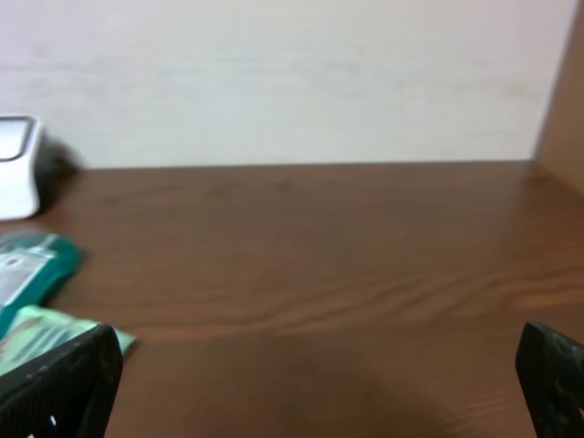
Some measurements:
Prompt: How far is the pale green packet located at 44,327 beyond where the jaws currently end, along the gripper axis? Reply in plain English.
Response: Along where the gripper points, the separation between its tips and the pale green packet located at 44,327 is 14.3cm.

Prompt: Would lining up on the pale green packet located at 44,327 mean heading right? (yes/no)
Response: No.

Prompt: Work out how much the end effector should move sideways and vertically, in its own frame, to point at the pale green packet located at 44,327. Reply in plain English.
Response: The alignment correction needed for the pale green packet located at 44,327 in gripper coordinates is 18.8cm left and 11.2cm down.

